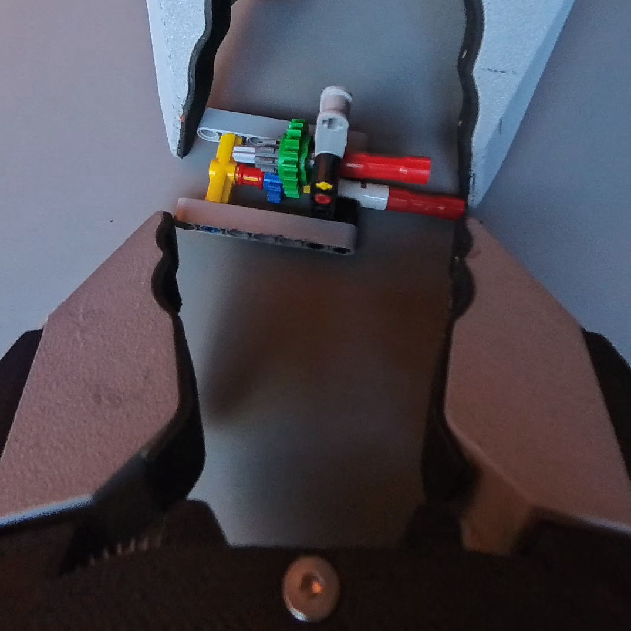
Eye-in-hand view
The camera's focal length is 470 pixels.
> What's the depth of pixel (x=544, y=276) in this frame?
That's 147 millimeters.
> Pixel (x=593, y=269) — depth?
Maybe 147 millimeters.
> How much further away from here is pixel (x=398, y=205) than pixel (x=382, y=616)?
Estimated 89 millimeters.
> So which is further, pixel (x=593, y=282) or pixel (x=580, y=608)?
Pixel (x=593, y=282), by depth.
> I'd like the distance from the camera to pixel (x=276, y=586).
Estimated at 54 millimeters.
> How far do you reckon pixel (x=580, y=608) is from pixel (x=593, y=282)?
119 millimeters
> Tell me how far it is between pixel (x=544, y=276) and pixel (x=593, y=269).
Close to 15 millimeters.
